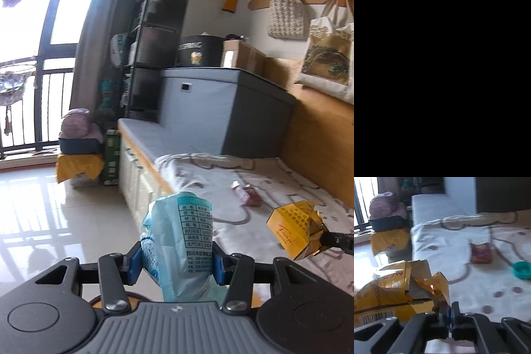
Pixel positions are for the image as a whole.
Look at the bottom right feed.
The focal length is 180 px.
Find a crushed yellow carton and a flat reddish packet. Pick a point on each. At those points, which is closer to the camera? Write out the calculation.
Crushed yellow carton: at (396, 291), depth ≈ 13.8 cm
Flat reddish packet: at (481, 252), depth ≈ 43.1 cm
Comparison: 13.8 < 43.1
Closer: crushed yellow carton
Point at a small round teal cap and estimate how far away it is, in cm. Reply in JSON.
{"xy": [523, 270], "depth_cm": 39.2}
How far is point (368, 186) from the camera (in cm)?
178.5
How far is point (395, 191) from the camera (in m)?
1.680
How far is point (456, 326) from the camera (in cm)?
9.1
